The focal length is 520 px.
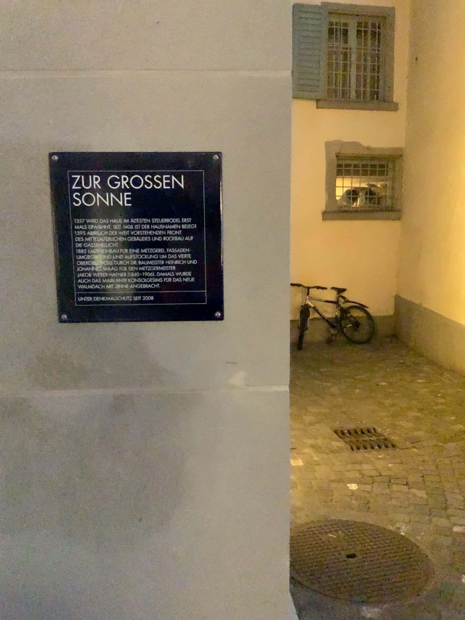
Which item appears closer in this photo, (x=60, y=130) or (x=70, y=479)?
(x=60, y=130)

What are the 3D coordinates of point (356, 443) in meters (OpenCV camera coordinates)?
(0.94, 1.05, 3.88)

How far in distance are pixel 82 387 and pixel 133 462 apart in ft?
0.53

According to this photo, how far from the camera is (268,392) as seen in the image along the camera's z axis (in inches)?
35.6

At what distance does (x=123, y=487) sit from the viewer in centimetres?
92

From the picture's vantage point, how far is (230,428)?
912mm

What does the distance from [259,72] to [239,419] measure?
0.58m

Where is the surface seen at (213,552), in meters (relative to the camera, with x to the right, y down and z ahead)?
(-0.03, 0.45, 0.94)

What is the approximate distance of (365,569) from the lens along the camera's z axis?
7.54ft

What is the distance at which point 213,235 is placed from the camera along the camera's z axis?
34.0 inches

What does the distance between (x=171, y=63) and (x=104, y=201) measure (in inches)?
9.7

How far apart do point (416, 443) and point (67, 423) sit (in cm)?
349

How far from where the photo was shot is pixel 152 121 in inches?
33.0

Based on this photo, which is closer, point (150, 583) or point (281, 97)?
point (281, 97)

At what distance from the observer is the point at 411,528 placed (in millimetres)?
2666

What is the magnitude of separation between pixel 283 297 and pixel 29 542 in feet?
2.09

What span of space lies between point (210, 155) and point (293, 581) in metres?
1.98

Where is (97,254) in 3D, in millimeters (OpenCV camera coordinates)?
(-225, -82, 862)

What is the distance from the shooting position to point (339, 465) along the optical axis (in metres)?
3.48

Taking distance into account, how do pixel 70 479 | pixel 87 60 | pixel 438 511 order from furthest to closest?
pixel 438 511, pixel 70 479, pixel 87 60

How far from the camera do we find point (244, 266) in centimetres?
87

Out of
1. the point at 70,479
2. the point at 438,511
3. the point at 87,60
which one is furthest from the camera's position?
the point at 438,511
